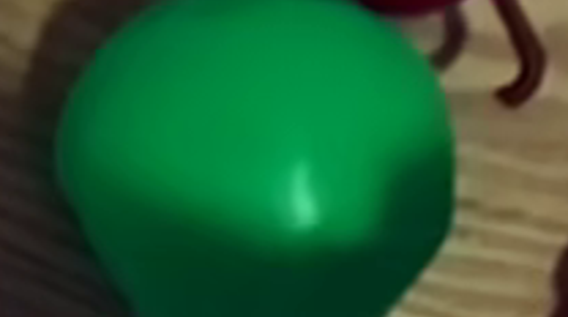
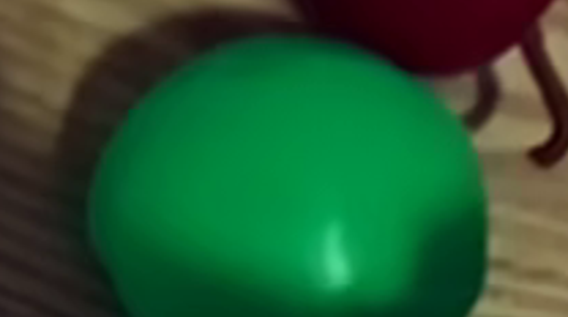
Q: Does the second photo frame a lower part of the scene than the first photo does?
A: No
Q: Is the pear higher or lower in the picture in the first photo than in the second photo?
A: Higher
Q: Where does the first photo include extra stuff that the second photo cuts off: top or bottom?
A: Bottom
